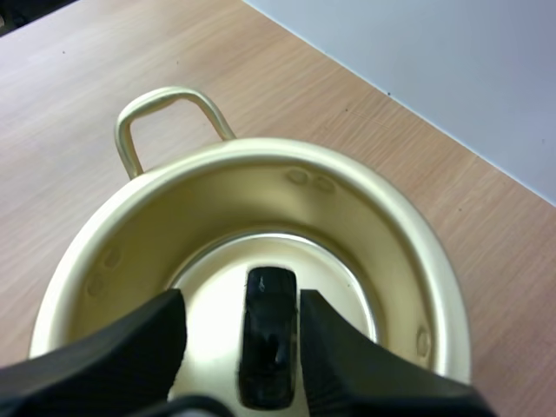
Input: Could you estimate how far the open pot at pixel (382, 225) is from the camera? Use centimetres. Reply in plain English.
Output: Seen from the camera, the open pot at pixel (382, 225) lies at a depth of 13.4 centimeters.
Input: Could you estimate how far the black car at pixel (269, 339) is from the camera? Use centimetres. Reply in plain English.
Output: Seen from the camera, the black car at pixel (269, 339) lies at a depth of 11.1 centimeters.
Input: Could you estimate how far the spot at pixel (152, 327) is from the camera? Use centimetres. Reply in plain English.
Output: Seen from the camera, the spot at pixel (152, 327) lies at a depth of 8.9 centimeters.
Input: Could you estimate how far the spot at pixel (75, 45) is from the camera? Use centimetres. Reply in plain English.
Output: Seen from the camera, the spot at pixel (75, 45) lies at a depth of 33.2 centimeters.
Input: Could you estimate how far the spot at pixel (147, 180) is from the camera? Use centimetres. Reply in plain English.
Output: Seen from the camera, the spot at pixel (147, 180) lies at a depth of 15.9 centimeters.
